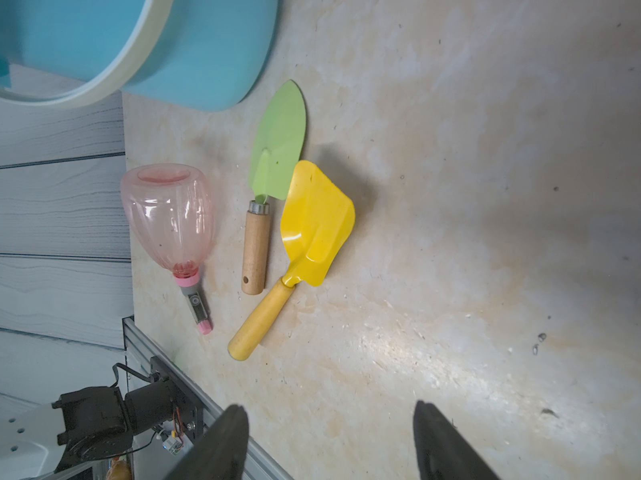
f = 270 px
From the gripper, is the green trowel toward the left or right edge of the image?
left
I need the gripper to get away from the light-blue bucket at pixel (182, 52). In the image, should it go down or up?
down
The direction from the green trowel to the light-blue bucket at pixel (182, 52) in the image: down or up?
up
